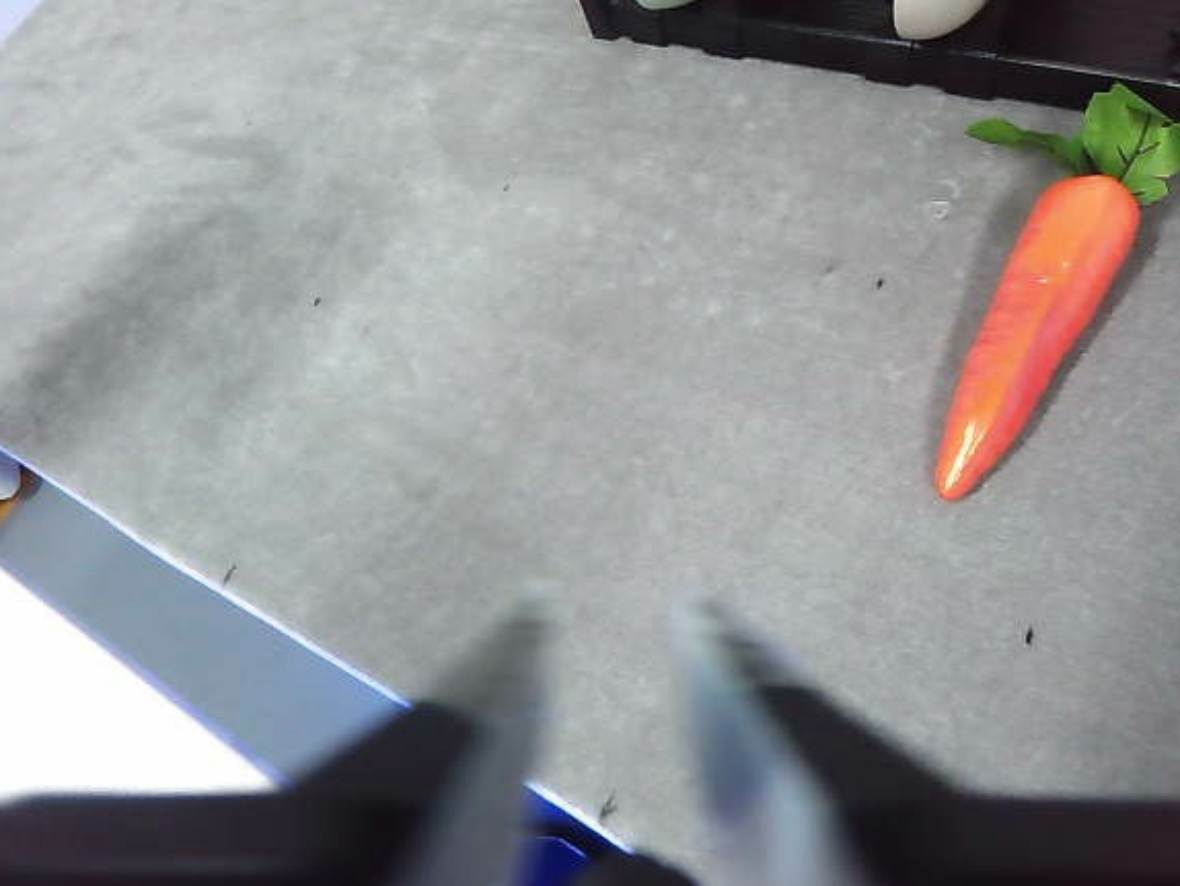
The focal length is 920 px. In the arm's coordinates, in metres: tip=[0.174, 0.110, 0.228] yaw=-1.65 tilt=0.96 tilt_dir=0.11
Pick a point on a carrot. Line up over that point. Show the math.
Carrot: at (1125, 155)
Where the gripper would land: (778, 849)
Offset right in the picture ≈ 0.164 m
Offset up in the picture ≈ 0.248 m
Picture right, in the arm's axes = (cos(yaw), sin(yaw)) = (cos(-1.65), sin(-1.65)) = (-0.079, -0.997)
Picture up, in the arm's axes = (-sin(yaw), cos(yaw)) = (0.997, -0.079)
Move = offset right · picture right + offset up · picture up = 0.164 · (-0.079, -0.997) + 0.248 · (0.997, -0.079) = (0.234, -0.183) m
Goal = tip + move = (0.174, 0.110) + (0.234, -0.183) = (0.408, -0.073) m
Distance to move = √(0.234² + (-0.183)²) = 0.297 m
Lined up before moving (within 0.02 m)? 0.297 ≥ 0.02, so no
